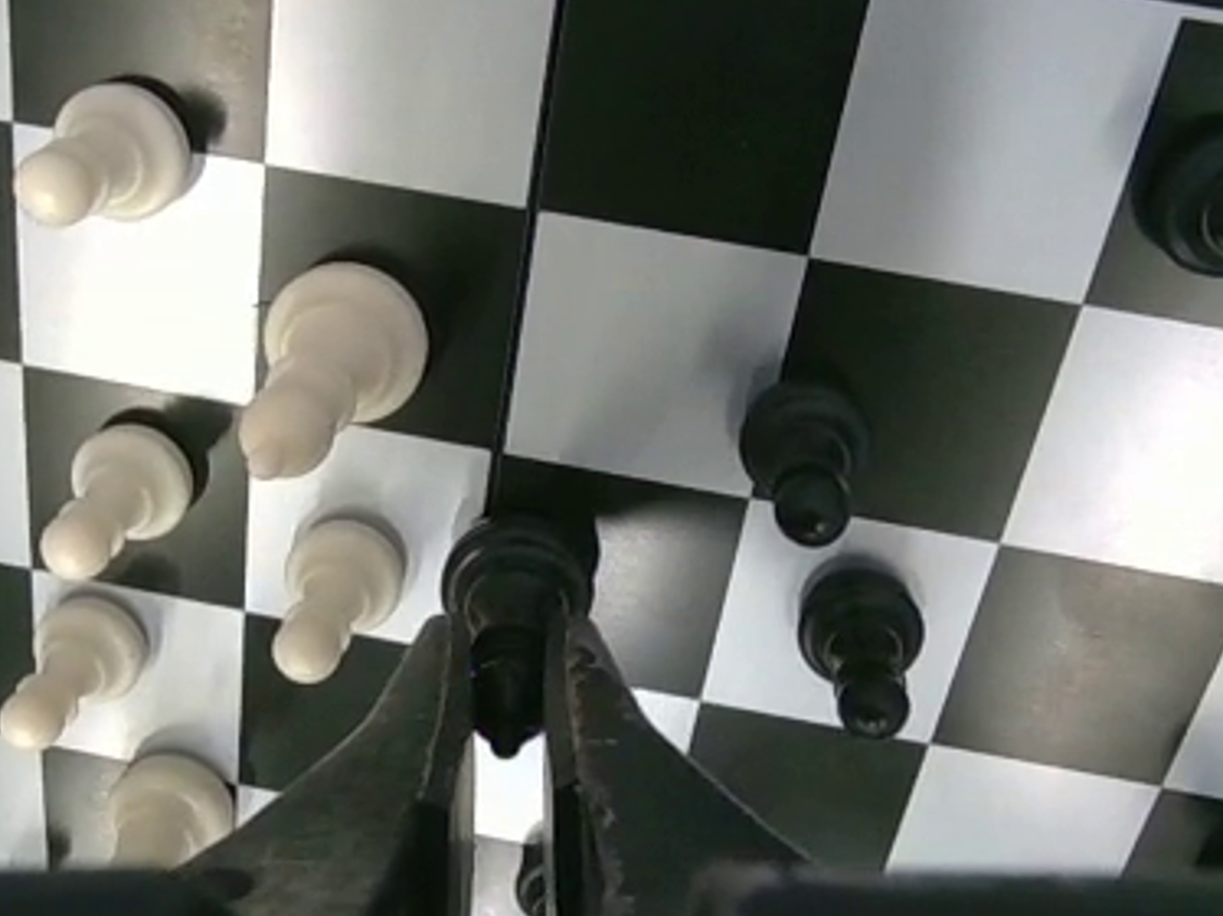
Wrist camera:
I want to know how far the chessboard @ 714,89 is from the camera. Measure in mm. 141 mm
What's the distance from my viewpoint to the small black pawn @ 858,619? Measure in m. 0.160 m
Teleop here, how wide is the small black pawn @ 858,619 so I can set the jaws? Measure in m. 0.014 m
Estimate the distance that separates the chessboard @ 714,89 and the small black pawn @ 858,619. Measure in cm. 6.7 cm
